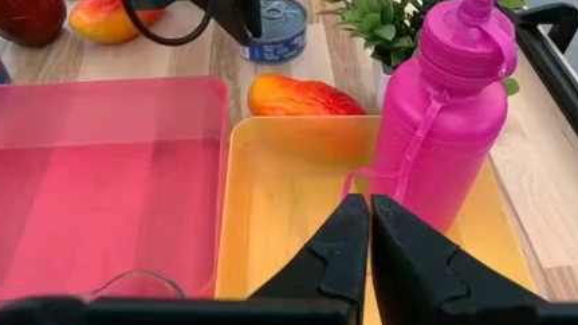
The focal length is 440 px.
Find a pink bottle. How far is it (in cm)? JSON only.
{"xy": [440, 121], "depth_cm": 24.4}
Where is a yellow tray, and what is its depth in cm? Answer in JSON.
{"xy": [287, 202], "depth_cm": 36.2}
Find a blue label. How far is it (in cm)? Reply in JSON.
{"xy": [282, 27], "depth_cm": 47.0}
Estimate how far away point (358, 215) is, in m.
0.089
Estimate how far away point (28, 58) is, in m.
0.465
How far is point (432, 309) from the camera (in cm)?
6.0
